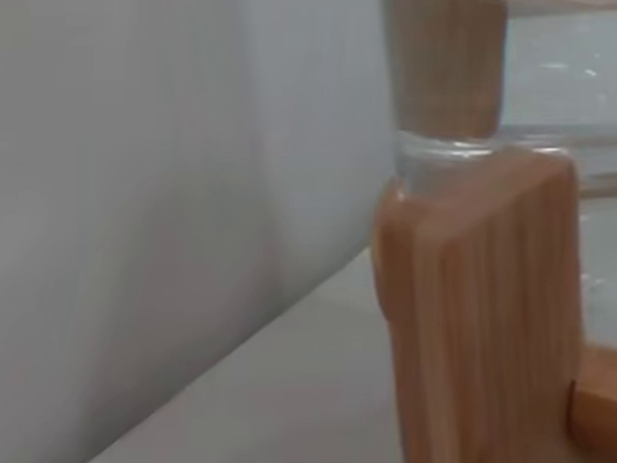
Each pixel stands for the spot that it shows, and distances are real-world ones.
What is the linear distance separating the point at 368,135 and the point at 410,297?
29.5 centimetres

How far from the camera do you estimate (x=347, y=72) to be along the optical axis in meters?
0.46

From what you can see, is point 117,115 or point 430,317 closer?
point 430,317

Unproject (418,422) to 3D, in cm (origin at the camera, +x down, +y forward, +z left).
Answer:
(3.1, 19.6, -1.8)

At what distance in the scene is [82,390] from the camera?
380mm

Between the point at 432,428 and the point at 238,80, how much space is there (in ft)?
0.77

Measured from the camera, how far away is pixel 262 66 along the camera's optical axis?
1.364 feet

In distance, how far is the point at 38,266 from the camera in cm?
35.5

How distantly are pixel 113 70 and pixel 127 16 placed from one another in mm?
17

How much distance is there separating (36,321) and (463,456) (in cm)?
19.5

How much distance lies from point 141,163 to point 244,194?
0.05 meters

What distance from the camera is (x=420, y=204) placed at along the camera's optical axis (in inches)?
7.41

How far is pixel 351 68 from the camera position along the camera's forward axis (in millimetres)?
458

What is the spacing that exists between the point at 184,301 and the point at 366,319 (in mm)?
67

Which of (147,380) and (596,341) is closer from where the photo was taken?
(596,341)

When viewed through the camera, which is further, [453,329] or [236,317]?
[236,317]

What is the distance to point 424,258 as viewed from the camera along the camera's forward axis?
0.18m

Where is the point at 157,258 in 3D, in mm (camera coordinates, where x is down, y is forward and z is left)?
(9, 395, 50)

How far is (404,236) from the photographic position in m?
0.18

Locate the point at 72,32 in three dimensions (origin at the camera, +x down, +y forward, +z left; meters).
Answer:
(-0.057, 0.345, 0.068)

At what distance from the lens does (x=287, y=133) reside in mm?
436
